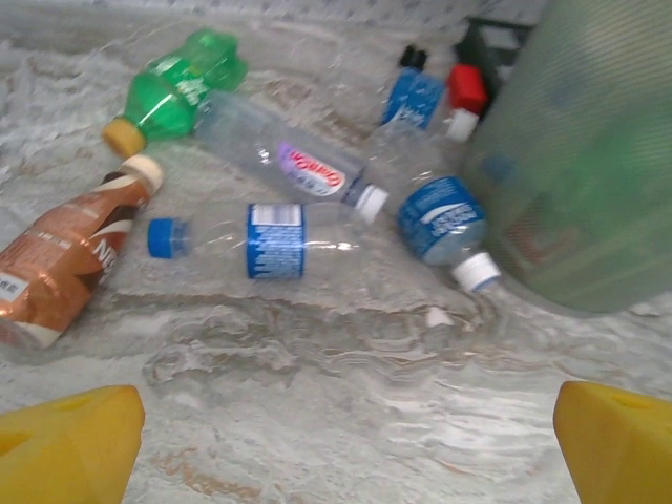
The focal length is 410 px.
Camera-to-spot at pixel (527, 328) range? about 35.3 cm
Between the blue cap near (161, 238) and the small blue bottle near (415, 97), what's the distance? about 26.7 cm
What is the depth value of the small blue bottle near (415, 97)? about 39.9 cm
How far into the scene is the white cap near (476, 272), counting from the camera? about 32.2 cm
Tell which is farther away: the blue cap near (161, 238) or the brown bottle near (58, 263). the blue cap
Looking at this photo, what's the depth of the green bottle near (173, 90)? about 34.7 cm
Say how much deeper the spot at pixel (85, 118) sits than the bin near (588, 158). about 13.0 cm
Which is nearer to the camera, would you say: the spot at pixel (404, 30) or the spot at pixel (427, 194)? the spot at pixel (427, 194)
